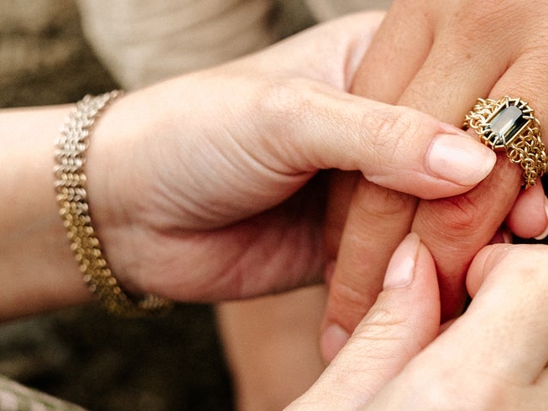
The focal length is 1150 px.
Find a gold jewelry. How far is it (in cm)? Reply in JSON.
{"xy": [81, 212], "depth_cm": 30.3}
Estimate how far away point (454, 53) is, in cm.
25.7
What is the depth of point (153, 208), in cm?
30.1
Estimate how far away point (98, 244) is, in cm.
30.9
